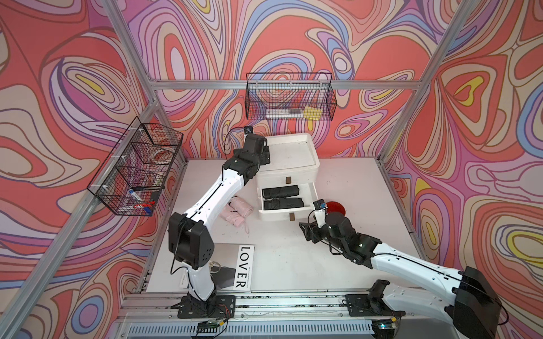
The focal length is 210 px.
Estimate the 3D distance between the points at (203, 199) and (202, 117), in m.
0.676
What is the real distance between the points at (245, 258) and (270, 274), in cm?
11.9
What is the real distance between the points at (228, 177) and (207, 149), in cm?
72.1
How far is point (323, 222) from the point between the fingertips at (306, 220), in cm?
10.4
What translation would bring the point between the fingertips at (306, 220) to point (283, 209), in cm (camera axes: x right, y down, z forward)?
-9.0, -3.7, 3.7
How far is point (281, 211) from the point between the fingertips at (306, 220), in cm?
10.7
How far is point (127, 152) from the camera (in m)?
0.747
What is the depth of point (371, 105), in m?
1.015
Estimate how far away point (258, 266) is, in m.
0.848
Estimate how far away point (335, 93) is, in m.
0.975
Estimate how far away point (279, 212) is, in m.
0.846
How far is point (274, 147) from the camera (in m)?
0.942
